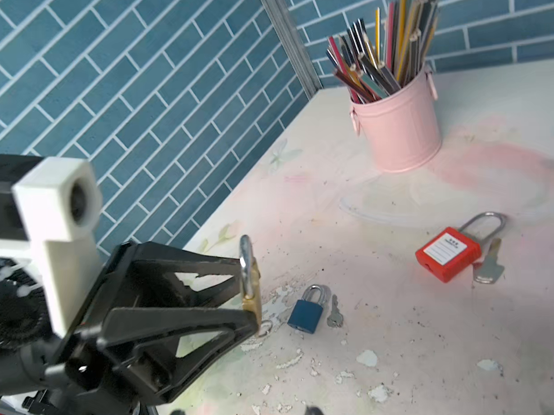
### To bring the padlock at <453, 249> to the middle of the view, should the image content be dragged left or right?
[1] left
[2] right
1

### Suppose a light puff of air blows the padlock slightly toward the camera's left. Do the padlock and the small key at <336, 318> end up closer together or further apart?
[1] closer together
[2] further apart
1

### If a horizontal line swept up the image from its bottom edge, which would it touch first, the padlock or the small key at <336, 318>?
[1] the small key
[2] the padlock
1

